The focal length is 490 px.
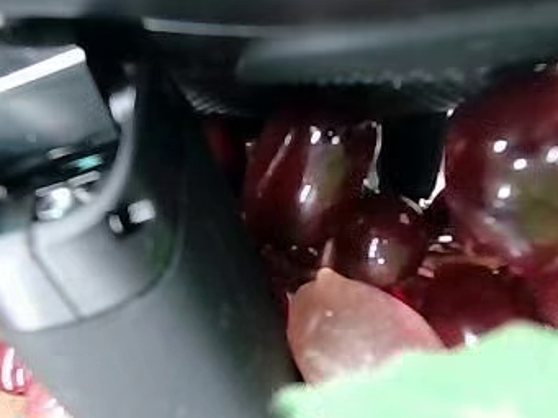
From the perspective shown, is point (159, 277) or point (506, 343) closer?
point (159, 277)

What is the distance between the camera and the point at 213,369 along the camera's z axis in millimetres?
69

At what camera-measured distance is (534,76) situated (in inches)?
2.92

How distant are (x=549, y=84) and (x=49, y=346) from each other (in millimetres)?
77

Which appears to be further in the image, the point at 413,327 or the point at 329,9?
the point at 413,327

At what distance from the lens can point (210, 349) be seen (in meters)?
0.068

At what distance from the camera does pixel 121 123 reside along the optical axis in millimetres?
57

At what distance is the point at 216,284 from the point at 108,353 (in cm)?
1.7

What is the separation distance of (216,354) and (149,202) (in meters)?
0.026

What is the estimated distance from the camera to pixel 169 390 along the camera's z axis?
0.067 meters

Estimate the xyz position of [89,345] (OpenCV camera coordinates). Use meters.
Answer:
(-0.024, 0.017, 0.061)

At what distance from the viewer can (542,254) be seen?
7.5cm

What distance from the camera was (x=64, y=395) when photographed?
0.068m

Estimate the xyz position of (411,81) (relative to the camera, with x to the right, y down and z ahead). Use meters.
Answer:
(0.018, -0.017, 0.071)

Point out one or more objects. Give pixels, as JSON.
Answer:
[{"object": "red grapes", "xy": [516, 209]}]

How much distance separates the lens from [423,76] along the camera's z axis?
0.070 meters
